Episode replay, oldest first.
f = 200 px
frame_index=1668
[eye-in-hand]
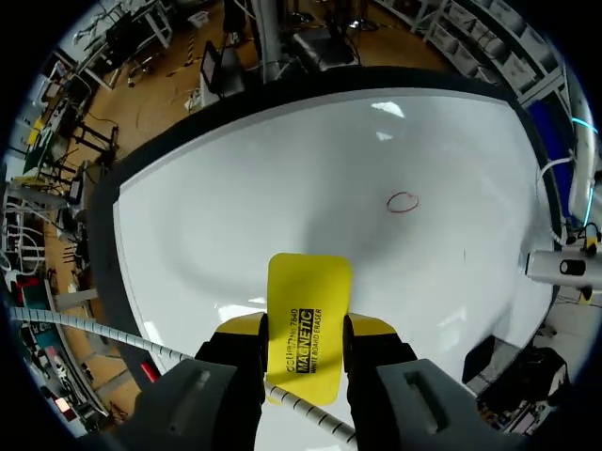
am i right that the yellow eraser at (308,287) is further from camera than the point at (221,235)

no

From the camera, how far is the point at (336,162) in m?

0.198 m

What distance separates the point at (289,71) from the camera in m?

0.744 m

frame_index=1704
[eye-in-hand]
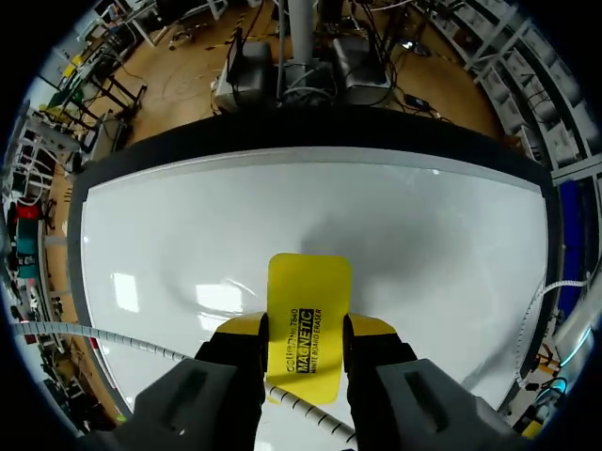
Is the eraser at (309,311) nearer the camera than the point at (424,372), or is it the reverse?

the point at (424,372)

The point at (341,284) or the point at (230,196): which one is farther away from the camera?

the point at (230,196)

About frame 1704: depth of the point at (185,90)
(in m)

1.023 m

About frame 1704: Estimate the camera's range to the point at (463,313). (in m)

0.158 m

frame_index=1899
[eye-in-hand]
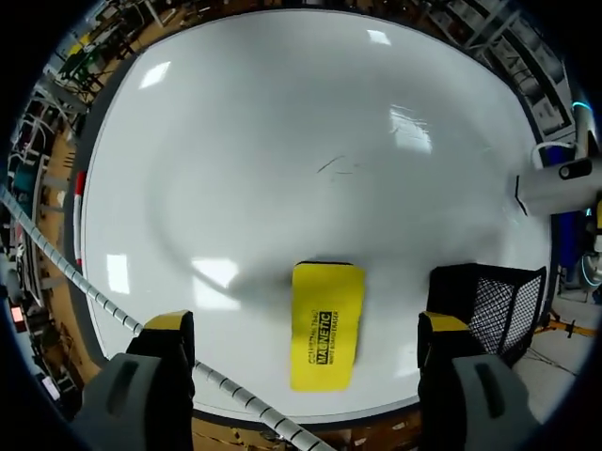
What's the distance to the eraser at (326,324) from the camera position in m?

0.129 m

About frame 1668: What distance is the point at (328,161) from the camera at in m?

0.198 m

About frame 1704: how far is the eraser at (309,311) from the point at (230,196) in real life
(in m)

0.126 m

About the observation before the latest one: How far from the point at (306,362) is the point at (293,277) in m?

0.049 m

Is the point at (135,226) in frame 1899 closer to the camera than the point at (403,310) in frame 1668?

yes

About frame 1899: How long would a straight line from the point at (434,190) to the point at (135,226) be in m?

0.301 m

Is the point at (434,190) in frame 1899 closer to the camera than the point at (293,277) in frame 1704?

no

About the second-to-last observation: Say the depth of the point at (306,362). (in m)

0.090 m

